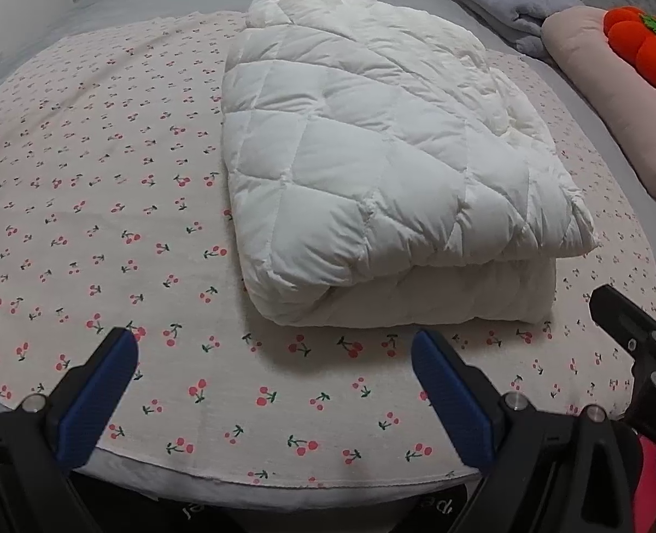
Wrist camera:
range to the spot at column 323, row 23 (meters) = 0.210
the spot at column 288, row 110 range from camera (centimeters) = 19.7
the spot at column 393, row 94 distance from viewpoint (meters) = 0.190
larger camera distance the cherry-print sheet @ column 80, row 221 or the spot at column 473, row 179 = cherry-print sheet @ column 80, row 221
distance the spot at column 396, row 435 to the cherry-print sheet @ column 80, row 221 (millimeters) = 338
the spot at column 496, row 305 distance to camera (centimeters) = 25.2
